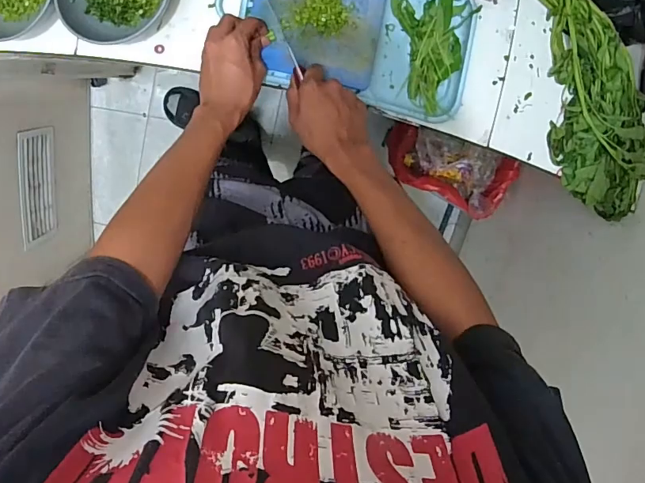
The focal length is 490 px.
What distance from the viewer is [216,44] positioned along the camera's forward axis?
0.521m

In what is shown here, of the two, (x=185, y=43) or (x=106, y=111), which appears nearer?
(x=185, y=43)

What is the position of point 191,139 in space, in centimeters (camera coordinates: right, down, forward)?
(-12.6, -10.3, 46.4)

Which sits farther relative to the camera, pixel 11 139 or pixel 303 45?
pixel 11 139

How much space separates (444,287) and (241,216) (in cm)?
26.5

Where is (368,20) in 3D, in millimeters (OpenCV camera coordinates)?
(72, -285, 589)

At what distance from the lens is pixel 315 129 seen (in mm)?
551

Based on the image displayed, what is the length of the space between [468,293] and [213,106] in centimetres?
32.5

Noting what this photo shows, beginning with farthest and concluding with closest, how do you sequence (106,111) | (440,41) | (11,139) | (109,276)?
(106,111)
(11,139)
(440,41)
(109,276)

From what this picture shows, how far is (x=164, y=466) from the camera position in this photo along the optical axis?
215 mm

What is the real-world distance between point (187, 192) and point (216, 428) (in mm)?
241

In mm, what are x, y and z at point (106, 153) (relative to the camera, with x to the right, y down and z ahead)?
(-700, -307, 1488)

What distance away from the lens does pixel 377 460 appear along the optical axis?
0.256 metres

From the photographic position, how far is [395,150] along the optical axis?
1.212 m

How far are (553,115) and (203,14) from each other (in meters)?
0.517

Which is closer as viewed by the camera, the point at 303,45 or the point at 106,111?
the point at 303,45

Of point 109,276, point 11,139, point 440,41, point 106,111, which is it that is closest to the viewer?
point 109,276

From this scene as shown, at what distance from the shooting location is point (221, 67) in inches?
20.35

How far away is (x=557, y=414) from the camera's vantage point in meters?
0.351

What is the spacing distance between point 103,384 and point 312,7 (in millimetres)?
511

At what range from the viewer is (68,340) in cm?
28.0

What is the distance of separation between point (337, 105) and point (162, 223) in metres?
0.263

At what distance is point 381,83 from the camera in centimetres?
63.5
